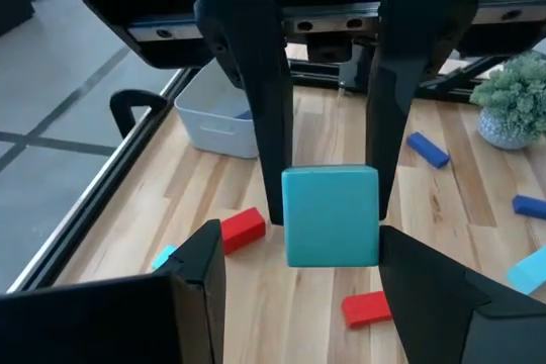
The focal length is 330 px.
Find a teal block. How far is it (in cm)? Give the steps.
Location: (330, 192)
Edges: (330, 166), (330, 266)
Apparent span = 266 - 166 = 100 px
Actual span ≈ 3.1 cm
Distance from the camera = focal length × actual span / apparent span = 330 × 3.1 / 100 = 10.2 cm
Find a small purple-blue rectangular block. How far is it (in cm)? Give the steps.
Location: (429, 151)
Edges: (409, 135), (445, 164)
Apparent span = √((445 - 409)² + (164 - 135)²) = 46 px
Actual span ≈ 7.7 cm
Distance from the camera = focal length × actual span / apparent span = 330 × 7.7 / 46 = 55.2 cm
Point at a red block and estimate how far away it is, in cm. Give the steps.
Location: (365, 307)
Edges: (362, 294), (369, 322)
Apparent span = √((369 - 362)² + (322 - 294)²) = 29 px
Actual span ≈ 3.0 cm
Distance from the camera = focal length × actual span / apparent span = 330 × 3.0 / 29 = 34.1 cm
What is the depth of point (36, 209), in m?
1.497
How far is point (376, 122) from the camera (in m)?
0.121
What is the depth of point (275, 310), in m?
0.360
